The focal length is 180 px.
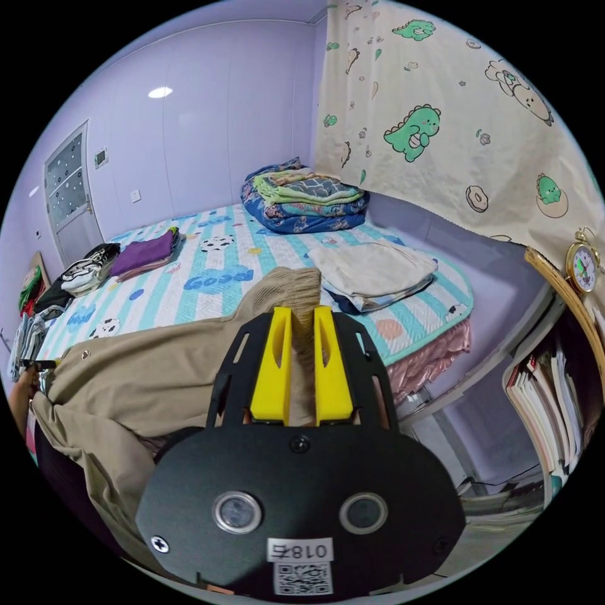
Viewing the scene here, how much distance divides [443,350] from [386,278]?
1.116ft

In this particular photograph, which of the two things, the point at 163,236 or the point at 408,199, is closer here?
the point at 408,199

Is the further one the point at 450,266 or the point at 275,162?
the point at 275,162

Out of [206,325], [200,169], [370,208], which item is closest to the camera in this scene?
[206,325]

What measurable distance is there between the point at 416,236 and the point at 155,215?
2019 mm

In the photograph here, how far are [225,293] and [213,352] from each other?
0.219 metres

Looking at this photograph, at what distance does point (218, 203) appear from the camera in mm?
1367

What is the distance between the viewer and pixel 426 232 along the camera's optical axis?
63.3 cm

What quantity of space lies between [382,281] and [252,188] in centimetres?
124.8

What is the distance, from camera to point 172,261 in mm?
661

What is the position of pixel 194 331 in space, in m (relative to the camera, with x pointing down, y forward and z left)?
(0.049, 0.353, 0.239)

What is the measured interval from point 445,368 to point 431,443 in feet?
1.197

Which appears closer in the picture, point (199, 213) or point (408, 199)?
point (408, 199)

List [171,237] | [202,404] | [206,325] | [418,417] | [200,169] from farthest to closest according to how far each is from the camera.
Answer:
[200,169] > [171,237] > [418,417] > [206,325] > [202,404]

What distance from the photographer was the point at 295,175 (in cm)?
101.5

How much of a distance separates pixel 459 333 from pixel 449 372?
27.7 centimetres

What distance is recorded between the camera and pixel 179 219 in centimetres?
121.0

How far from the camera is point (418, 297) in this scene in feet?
1.634

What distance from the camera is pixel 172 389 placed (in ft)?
0.913

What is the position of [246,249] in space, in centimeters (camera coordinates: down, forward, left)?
(-25.5, 72.3, 23.7)

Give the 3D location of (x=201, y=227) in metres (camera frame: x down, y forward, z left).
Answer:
(-0.546, 1.009, 0.671)

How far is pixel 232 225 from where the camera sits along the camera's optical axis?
3.206 feet

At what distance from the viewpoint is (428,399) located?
710mm
